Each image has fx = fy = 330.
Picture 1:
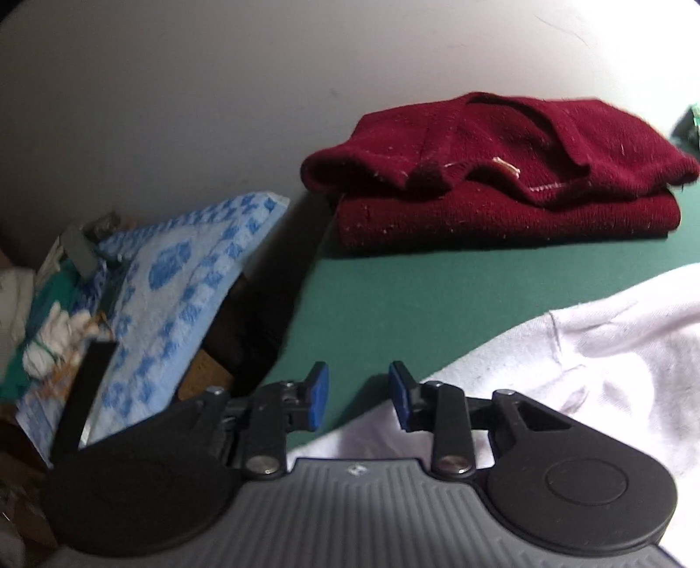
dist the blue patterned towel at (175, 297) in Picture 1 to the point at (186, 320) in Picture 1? 2.0 inches
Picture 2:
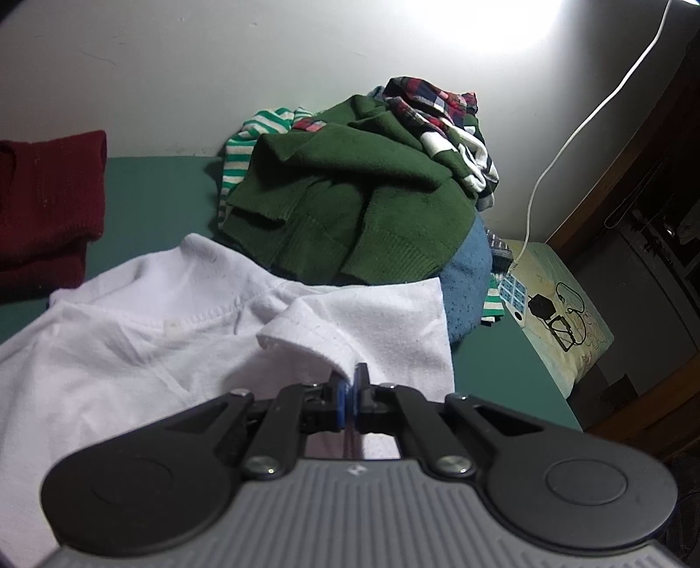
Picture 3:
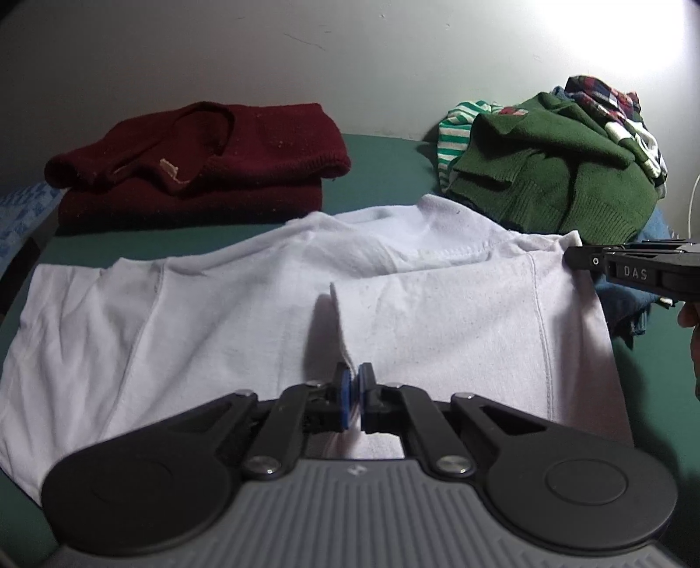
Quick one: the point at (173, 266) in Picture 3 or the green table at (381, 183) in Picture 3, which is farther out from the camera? the green table at (381, 183) in Picture 3
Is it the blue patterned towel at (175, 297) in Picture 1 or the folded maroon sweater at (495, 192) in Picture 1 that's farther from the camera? the blue patterned towel
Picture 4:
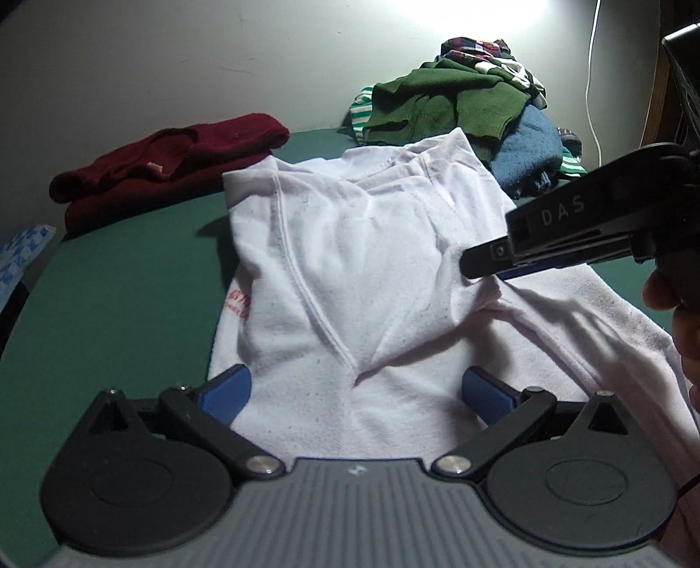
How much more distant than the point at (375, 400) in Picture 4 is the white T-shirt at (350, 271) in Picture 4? 1.9 inches
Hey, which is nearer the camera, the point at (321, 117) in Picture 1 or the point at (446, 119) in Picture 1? the point at (446, 119) in Picture 1
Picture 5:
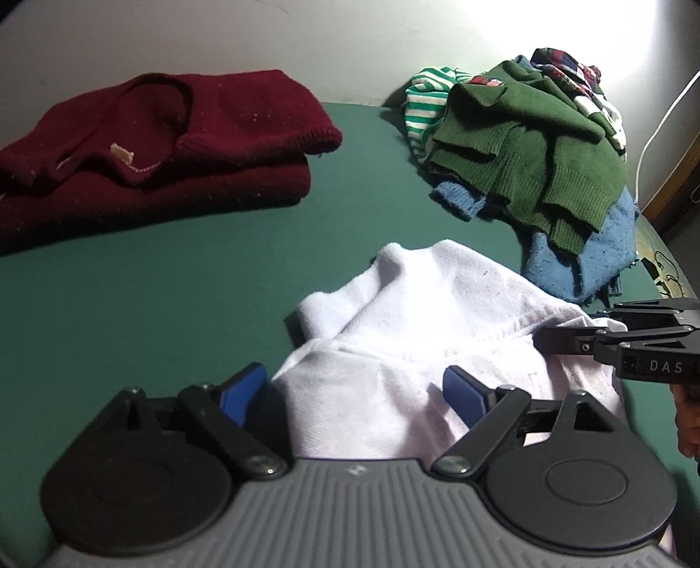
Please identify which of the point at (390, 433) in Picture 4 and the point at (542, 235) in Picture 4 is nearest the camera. the point at (542, 235) in Picture 4
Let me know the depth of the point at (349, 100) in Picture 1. 14.1 inches
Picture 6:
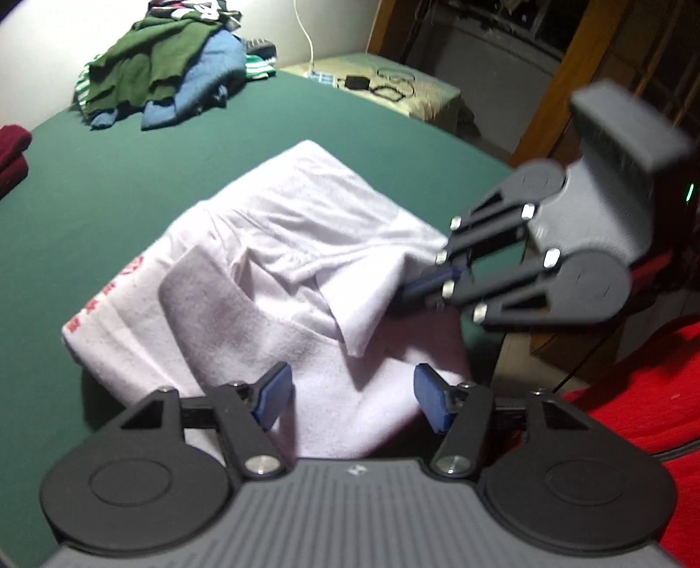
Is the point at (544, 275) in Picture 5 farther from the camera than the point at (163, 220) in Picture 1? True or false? false
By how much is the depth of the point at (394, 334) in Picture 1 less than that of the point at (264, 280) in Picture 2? 1.8 inches
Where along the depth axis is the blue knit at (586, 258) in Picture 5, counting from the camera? 9.9 inches
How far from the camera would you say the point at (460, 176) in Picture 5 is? 11.2 inches
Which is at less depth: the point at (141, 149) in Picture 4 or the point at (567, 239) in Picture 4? the point at (567, 239) in Picture 4
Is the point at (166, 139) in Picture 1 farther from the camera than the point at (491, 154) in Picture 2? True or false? false
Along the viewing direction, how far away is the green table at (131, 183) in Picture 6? 10.7 inches
